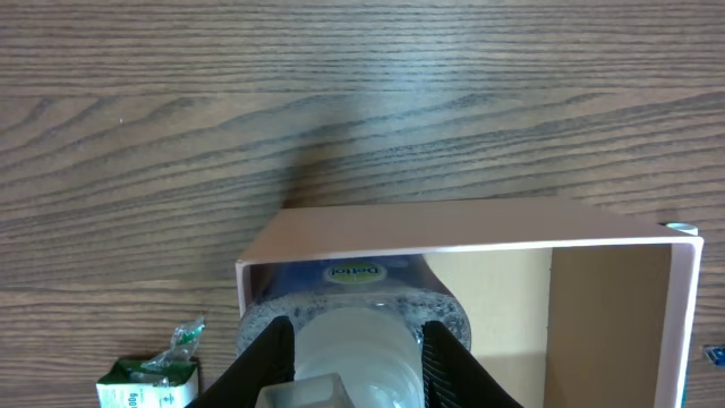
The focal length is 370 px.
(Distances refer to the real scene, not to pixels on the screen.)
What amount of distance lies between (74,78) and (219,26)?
0.094 meters

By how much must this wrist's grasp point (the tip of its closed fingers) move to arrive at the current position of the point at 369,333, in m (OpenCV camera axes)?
(0.003, 0.001, 0.006)

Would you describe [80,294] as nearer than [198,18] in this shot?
No

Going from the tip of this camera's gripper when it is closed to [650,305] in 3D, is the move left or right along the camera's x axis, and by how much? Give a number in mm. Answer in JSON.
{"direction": "right", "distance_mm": 132}

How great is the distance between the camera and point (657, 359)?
0.537ft

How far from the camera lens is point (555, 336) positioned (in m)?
0.251

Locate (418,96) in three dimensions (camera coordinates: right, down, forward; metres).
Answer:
(0.034, -0.068, 0.231)

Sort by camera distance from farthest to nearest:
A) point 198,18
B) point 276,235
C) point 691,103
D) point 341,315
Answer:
point 691,103 > point 198,18 > point 276,235 > point 341,315

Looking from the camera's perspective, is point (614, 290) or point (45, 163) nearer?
point (614, 290)

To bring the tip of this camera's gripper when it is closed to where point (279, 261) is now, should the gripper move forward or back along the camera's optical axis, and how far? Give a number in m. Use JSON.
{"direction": "forward", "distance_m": 0.051}

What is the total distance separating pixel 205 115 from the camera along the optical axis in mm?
227

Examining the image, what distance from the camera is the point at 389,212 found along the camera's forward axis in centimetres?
21.8

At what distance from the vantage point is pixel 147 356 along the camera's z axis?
255mm

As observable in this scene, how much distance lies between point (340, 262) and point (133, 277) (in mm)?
169

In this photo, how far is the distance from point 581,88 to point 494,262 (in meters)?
0.125

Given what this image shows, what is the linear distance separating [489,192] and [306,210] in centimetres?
12.1

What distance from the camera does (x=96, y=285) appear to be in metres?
0.244

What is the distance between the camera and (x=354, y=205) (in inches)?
9.45

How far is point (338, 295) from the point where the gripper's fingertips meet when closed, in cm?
2.7

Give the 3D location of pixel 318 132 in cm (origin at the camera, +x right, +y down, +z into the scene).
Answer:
(-2.8, -4.6, 23.2)

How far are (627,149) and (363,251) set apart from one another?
205 mm

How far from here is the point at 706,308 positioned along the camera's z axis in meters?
0.266

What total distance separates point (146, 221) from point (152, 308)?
2.40 inches

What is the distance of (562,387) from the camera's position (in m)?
0.246

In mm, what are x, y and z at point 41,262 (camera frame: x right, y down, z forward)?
(-212, 37, 240)

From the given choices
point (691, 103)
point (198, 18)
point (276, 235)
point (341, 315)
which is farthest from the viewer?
point (691, 103)

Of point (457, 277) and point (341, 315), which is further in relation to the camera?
point (457, 277)
